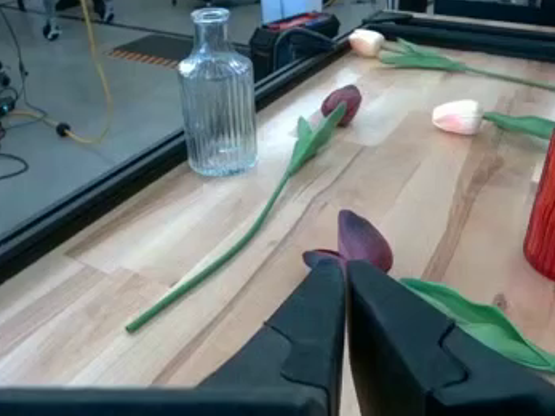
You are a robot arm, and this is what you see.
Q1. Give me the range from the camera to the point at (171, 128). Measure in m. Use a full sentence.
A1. The z-distance from the camera to the point at (171, 128) is 2.54 meters.

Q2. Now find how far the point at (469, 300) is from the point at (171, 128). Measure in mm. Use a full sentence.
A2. The direct distance between the point at (171, 128) and the point at (469, 300) works out to 2375 millimeters.

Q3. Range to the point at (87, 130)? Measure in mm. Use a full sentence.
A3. From the lens, the point at (87, 130) is about 2577 millimeters away.

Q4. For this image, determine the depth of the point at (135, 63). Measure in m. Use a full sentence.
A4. The point at (135, 63) has a depth from the camera of 3.38 meters.

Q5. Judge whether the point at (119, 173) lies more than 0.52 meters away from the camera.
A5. No

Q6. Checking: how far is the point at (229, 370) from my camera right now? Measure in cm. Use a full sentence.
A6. The point at (229, 370) sits 6 centimeters from the camera.

